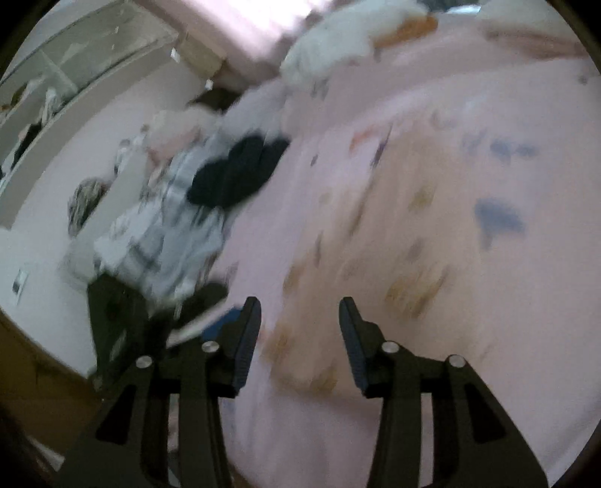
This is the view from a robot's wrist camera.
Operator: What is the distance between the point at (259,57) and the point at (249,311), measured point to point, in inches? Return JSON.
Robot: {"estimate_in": 61.7}
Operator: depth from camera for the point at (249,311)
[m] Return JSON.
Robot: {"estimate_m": 0.106}
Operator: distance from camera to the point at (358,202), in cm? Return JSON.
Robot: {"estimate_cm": 26.9}
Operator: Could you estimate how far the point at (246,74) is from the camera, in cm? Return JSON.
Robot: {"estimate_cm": 119.6}
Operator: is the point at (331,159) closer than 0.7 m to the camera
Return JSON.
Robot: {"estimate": true}
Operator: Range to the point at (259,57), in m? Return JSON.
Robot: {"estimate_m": 1.070}
